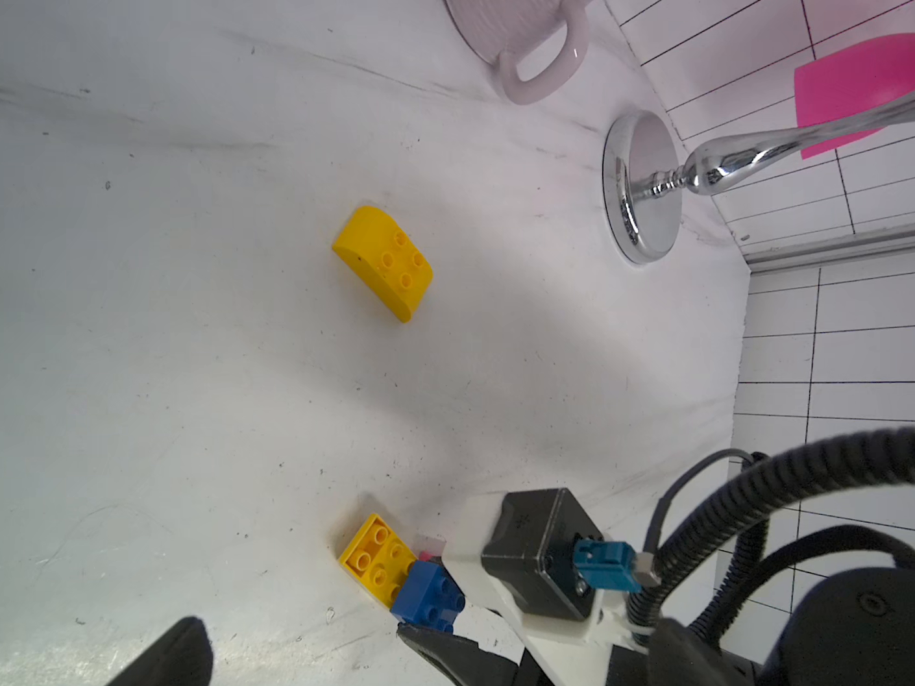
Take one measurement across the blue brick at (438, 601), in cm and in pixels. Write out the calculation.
Physical span ≈ 3.8 cm
Edges: (404, 584), (460, 612)
Apparent span = sqrt((460 - 404)^2 + (612 - 584)^2) = 63 px
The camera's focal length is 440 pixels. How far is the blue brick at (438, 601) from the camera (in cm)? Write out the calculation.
Distance from the camera = focal length * physical span / apparent span = 440 * 3.8 / 63 = 26.5 cm
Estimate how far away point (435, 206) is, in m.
0.306
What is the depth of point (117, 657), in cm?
19.1
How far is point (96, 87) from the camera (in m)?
0.181
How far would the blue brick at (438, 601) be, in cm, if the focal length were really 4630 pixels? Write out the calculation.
Distance from the camera = focal length * physical span / apparent span = 4630 * 3.8 / 63 = 279.3 cm
